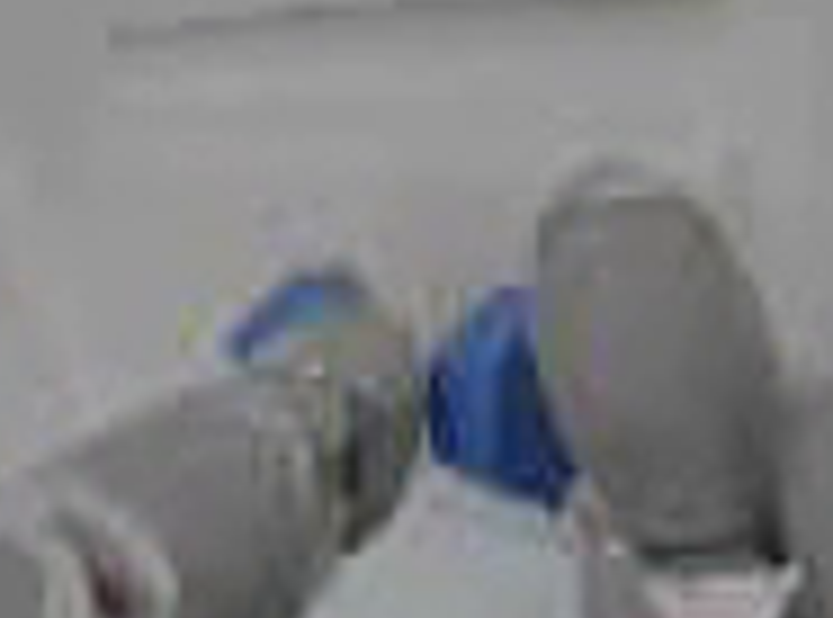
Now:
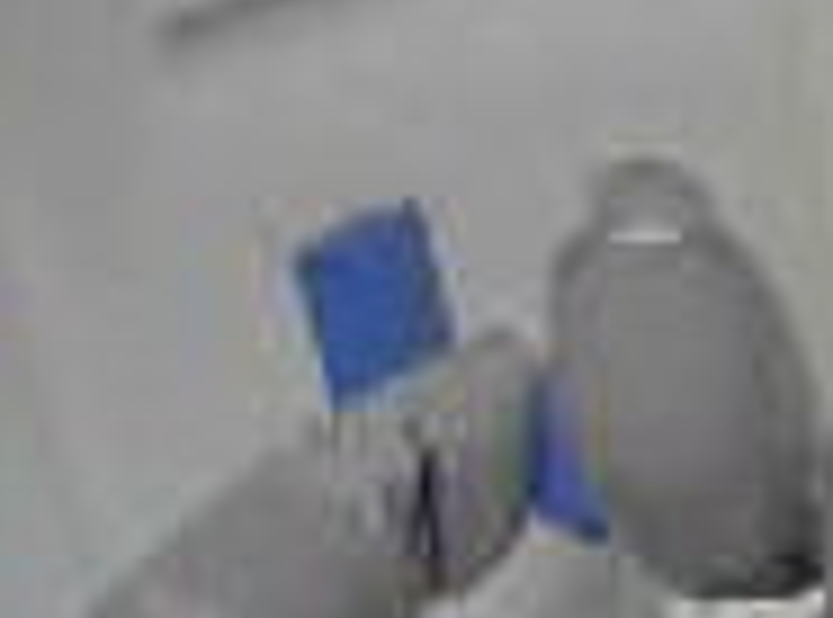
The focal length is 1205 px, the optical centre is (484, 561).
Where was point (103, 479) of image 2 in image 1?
[87, 398]
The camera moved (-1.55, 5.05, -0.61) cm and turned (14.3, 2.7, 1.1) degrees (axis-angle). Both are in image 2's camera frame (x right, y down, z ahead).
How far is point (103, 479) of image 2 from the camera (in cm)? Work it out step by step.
In image 1: (87, 398)
Lens distortion: too large to triangulate
Depth ≈ 25.5 cm
